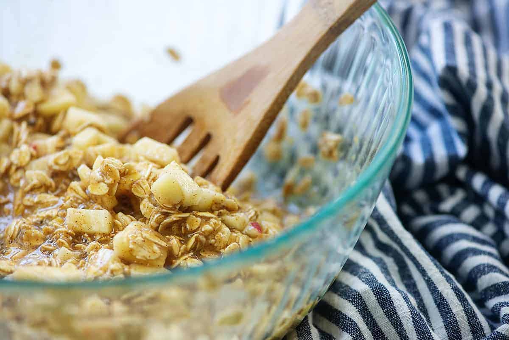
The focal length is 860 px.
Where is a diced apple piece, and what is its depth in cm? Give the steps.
Pixel: (47, 273)
Endpoints: (8, 275), (82, 273)
Size in the image = sqrt((82 - 8)^2 + (275 - 273)^2) = 74 px
Physical size: about 2.1 cm
Depth = focal length * physical size / size in the image = 860 * 2.1 / 74 = 24.4 cm
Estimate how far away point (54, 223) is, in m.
0.280
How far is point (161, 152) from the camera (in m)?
0.303
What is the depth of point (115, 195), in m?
0.287
